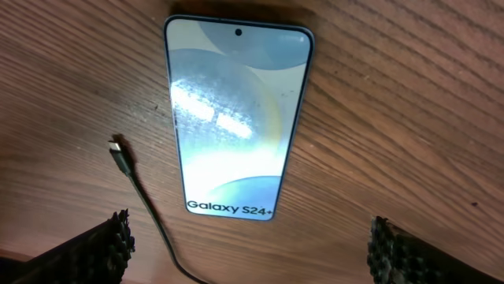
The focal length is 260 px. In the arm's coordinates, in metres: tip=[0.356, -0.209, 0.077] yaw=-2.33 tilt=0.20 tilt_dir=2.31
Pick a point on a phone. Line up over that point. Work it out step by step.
Phone: pixel (239, 61)
Going straight down, the gripper lands at: (253, 121)
Error right in the picture ≈ -0.008 m
Error up in the picture ≈ 0.037 m
Picture right, in the arm's axes = (cos(yaw), sin(yaw)) = (cos(-2.33), sin(-2.33)) = (-0.688, -0.725)
Picture up, in the arm's axes = (-sin(yaw), cos(yaw)) = (0.725, -0.688)
Move = error right × picture right + error up × picture up = -0.008 × (-0.688, -0.725) + 0.037 × (0.725, -0.688) = (0.032, -0.020) m
Goal = tip + move = (0.356, -0.209) + (0.032, -0.020) = (0.388, -0.229) m
Distance to move = √(0.032² + (-0.020)²) = 0.038 m
Already lined up (within 0.02 m)? 0.038 ≥ 0.02, so no
